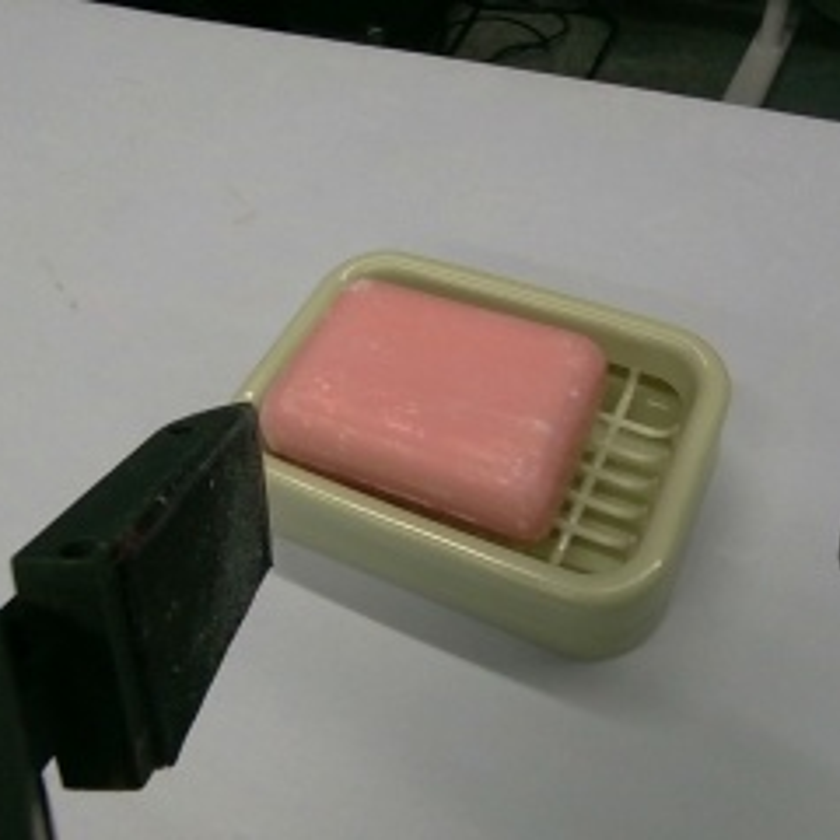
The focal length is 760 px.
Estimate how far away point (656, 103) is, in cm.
31.6
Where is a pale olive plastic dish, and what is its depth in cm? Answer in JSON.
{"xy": [572, 589], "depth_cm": 16.7}
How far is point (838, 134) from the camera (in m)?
0.296
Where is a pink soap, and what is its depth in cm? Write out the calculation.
Pixel: (435, 397)
Endpoints: (302, 349), (578, 450)
Size in pixels = √((578 − 302)² + (450 − 349)²) = 294 px
Physical size ≈ 7.4 cm
Distance from the camera = focal length × physical size / size in pixels = 760 × 7.4 / 294 = 19.1 cm
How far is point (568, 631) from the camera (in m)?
0.178
